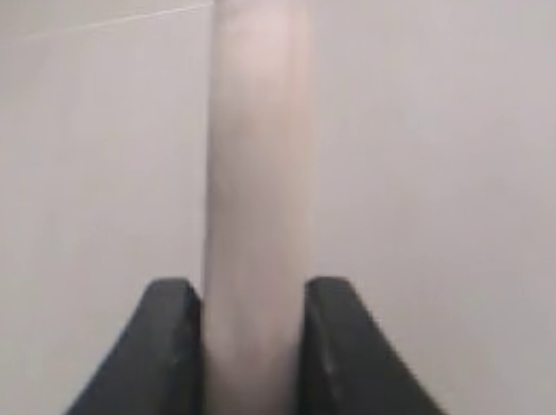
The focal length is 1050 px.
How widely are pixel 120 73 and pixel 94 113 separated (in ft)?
0.146

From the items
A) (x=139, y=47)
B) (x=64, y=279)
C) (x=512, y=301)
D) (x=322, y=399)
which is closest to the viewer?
(x=322, y=399)

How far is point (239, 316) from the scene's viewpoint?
102 mm

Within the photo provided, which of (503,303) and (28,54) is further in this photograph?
(28,54)

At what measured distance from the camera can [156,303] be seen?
11.0 cm

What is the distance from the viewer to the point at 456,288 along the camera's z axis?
1.299 ft

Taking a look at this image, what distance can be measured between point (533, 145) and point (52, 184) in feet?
0.740

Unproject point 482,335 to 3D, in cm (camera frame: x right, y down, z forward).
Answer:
(7.0, 4.3, 37.3)

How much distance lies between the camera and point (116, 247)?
1.486 ft

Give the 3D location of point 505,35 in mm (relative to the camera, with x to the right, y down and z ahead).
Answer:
(121, -91, 555)

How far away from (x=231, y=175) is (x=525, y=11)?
506 mm

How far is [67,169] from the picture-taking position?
51.7cm

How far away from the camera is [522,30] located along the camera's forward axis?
55.6cm

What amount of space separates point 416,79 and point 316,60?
0.209 ft

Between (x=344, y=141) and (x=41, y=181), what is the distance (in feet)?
0.485

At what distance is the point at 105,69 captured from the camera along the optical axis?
0.606m

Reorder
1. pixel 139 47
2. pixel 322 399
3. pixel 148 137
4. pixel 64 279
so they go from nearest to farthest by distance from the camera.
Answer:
pixel 322 399 → pixel 64 279 → pixel 148 137 → pixel 139 47

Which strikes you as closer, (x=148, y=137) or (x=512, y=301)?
(x=512, y=301)

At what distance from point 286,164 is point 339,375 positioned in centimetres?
2.0

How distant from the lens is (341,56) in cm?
56.9

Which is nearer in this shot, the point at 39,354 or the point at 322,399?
the point at 322,399

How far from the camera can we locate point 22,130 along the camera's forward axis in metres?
0.560

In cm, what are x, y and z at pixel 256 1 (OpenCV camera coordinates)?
(-0.2, -2.0, 10.0)
